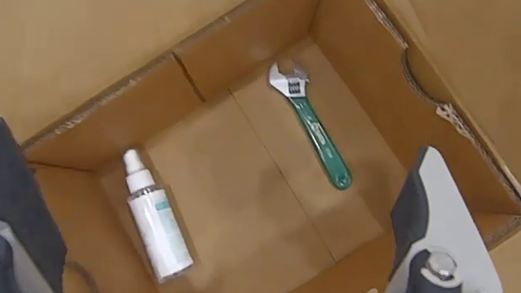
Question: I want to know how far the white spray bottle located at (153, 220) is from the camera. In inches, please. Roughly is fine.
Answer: Roughly 16 in.

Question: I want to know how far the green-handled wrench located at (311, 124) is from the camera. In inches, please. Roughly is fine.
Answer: Roughly 17 in.

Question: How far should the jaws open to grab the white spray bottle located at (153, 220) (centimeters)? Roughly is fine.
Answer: It measures about 4 cm.

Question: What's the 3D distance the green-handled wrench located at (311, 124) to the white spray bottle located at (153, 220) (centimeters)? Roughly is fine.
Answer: 19 cm

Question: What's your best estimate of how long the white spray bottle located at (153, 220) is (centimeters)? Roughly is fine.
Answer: I make the white spray bottle located at (153, 220) about 14 cm.

